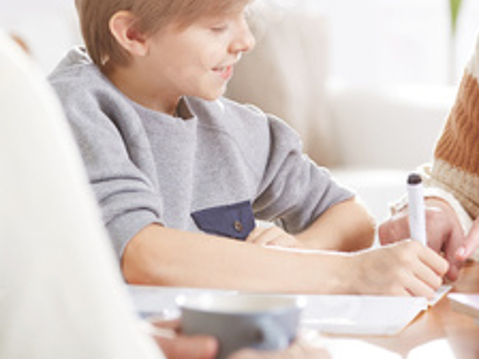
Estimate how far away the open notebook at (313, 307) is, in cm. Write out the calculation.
Edges: (131, 303), (436, 303)
Physical span ≈ 30.2 cm
Span in pixels = 436 - 131 = 305 px
Focal length ≈ 1250 px
Distance = focal length * physical span / span in pixels = 1250 * 30.2 / 305 = 123.8 cm
